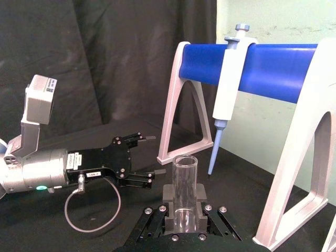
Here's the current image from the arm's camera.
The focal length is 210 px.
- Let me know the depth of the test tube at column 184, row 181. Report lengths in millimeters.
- It's 139 millimeters away.
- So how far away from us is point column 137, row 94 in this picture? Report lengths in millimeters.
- I'd estimate 800 millimeters.
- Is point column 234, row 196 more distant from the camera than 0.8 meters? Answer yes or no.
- No.
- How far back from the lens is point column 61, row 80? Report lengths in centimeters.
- 63.6 centimeters, roughly.
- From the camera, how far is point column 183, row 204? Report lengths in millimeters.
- The camera is 143 millimeters from point column 183, row 204.
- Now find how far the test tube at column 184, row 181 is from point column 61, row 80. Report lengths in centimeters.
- Roughly 62.8 centimeters in a straight line.
